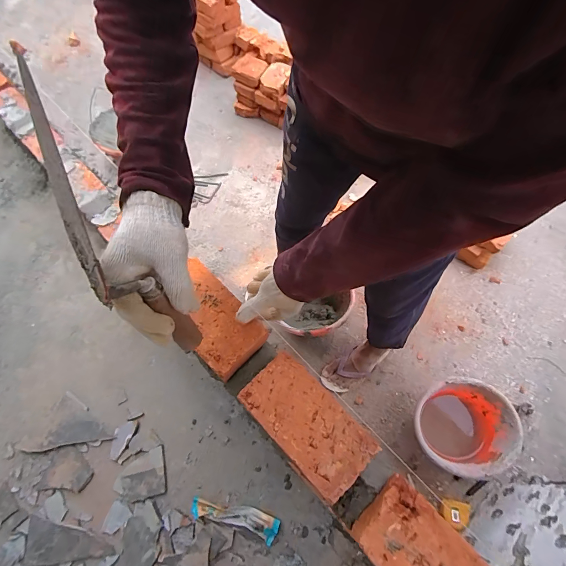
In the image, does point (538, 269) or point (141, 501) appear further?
point (538, 269)

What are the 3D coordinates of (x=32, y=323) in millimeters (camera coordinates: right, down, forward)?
(-840, 136, 1082)

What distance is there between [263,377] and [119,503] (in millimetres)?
726

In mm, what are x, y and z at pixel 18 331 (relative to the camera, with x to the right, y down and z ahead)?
(-880, 163, 1074)

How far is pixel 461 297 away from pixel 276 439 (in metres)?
0.962

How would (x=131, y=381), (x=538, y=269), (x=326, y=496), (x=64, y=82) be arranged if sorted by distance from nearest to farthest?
(x=326, y=496), (x=131, y=381), (x=538, y=269), (x=64, y=82)

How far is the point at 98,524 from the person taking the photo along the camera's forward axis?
33.66 inches

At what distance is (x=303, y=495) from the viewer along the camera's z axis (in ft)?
2.897

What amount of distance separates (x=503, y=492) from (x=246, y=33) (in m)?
1.961

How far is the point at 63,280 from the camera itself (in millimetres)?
1146

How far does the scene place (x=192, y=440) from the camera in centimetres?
95.0

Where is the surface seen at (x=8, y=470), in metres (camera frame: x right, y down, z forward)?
(-0.781, 0.533, 0.919)

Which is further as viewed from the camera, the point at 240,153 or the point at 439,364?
the point at 240,153

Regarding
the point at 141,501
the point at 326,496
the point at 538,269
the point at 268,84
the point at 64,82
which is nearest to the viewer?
the point at 326,496

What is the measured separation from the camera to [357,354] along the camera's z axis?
1.000 meters

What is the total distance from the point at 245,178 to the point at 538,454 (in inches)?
53.53

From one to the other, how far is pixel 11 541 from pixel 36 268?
32.31 inches

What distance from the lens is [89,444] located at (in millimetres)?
938

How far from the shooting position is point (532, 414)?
3.212ft

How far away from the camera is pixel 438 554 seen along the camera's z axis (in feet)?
1.302

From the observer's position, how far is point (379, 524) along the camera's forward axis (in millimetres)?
407

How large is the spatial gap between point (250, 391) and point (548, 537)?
0.703 m

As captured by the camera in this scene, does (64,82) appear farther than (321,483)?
Yes
